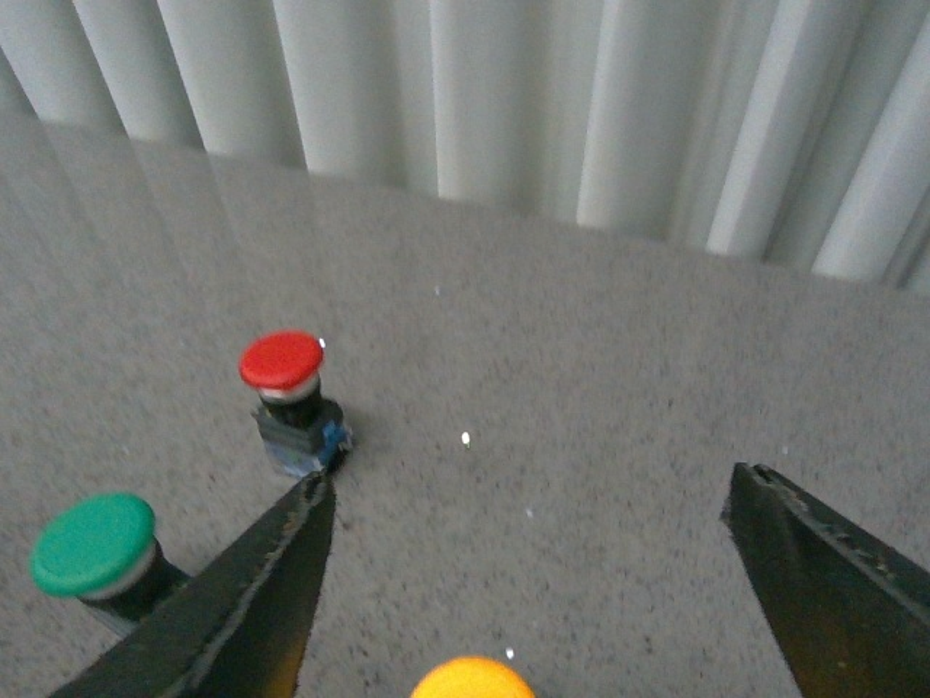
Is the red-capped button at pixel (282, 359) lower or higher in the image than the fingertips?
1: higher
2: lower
1
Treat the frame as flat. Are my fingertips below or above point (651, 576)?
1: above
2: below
1
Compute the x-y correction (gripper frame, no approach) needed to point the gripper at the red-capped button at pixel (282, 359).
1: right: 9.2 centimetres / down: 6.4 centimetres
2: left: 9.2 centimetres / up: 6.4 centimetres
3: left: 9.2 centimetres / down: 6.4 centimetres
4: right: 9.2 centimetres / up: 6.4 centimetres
3
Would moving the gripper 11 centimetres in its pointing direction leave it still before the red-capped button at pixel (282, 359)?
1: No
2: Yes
2
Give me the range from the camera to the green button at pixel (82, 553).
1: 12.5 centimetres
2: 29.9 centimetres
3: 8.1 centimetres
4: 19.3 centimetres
4
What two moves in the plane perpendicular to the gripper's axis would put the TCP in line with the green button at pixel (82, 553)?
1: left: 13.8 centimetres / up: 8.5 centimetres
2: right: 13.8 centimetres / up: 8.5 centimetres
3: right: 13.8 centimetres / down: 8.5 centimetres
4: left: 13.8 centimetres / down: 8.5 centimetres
4
